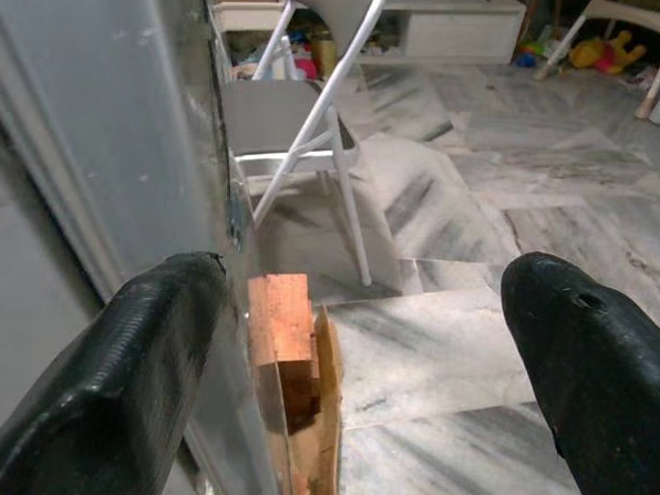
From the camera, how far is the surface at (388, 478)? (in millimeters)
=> 789 mm
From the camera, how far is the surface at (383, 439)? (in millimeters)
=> 842 mm
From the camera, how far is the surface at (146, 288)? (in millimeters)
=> 77 mm
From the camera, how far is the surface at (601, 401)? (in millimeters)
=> 66 mm
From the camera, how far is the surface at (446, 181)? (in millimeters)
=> 1474 mm
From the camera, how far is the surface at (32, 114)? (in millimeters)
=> 91 mm
